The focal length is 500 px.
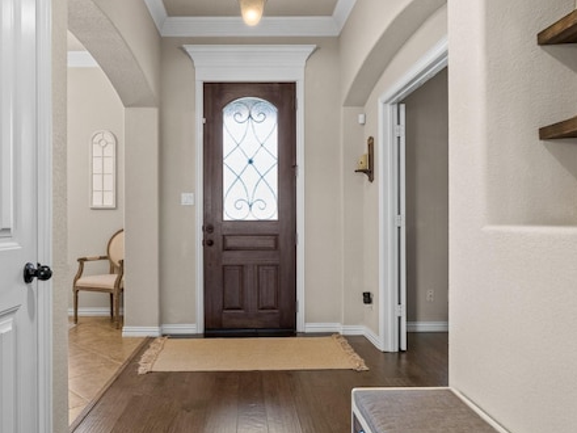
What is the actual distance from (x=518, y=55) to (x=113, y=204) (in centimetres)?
460

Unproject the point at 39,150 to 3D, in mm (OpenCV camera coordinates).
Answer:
(-814, -217, 1589)

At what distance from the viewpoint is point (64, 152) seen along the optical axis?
5.99 ft

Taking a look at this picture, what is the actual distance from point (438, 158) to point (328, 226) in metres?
1.23

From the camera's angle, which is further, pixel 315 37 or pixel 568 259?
pixel 315 37

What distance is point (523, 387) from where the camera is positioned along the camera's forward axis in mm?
1422

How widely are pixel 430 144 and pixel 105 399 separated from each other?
3598mm

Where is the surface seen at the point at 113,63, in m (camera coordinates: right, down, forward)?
(-1.33, -1.16, 3.73)

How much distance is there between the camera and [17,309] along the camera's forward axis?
1442mm

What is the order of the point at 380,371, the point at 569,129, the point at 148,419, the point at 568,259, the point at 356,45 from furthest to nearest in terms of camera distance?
1. the point at 356,45
2. the point at 380,371
3. the point at 148,419
4. the point at 569,129
5. the point at 568,259

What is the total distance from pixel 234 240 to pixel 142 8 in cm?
220

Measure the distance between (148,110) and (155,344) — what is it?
7.01 feet

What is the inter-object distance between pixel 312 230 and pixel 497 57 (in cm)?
336

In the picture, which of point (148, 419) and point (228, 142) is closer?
point (148, 419)

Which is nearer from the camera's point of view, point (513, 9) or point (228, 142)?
point (513, 9)

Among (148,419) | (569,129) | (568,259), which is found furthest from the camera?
(148,419)

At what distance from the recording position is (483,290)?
1.65m

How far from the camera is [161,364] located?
3.68 metres

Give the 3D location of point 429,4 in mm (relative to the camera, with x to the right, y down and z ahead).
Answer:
(817, -1235, 2988)

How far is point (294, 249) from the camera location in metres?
4.93

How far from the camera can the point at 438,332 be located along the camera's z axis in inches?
188

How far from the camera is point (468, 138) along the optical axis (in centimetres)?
175

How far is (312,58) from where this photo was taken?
16.2ft
